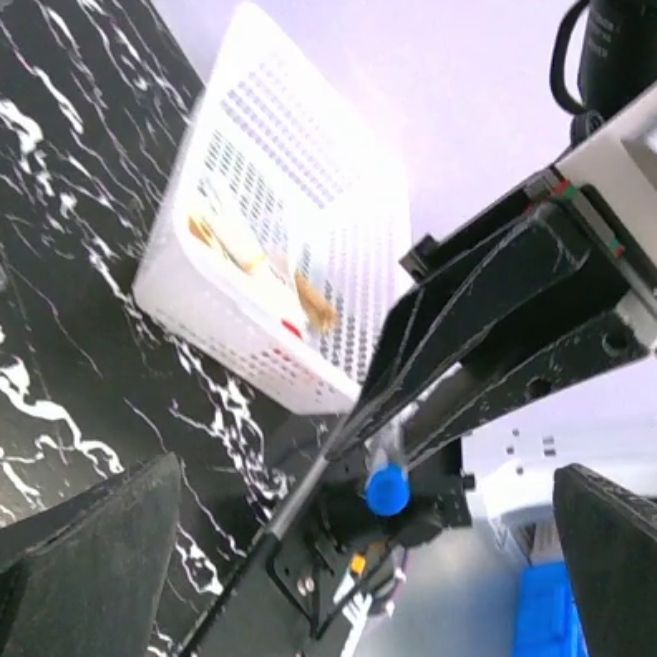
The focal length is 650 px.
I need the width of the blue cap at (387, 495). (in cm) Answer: 1.3 centimeters
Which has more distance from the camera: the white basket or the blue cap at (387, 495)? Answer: The white basket
